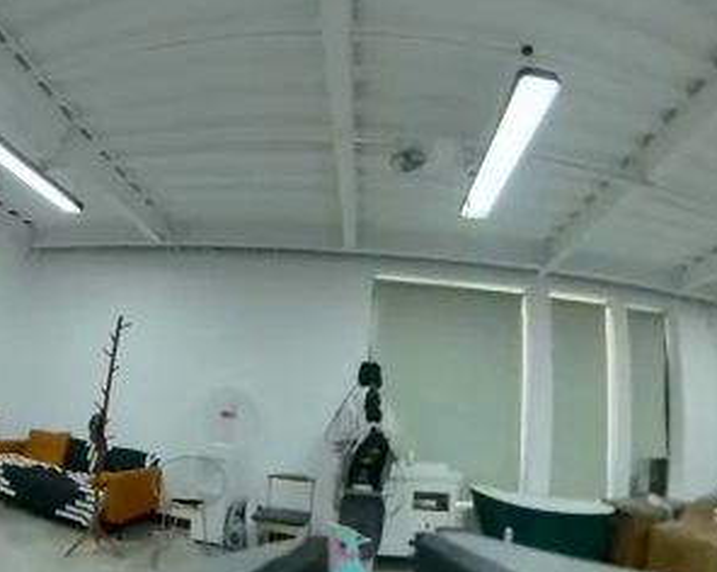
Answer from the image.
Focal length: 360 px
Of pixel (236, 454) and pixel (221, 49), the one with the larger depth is pixel (236, 454).
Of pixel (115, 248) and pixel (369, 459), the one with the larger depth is pixel (115, 248).
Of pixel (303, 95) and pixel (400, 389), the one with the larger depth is pixel (400, 389).
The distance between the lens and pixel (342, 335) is 10.8 feet.
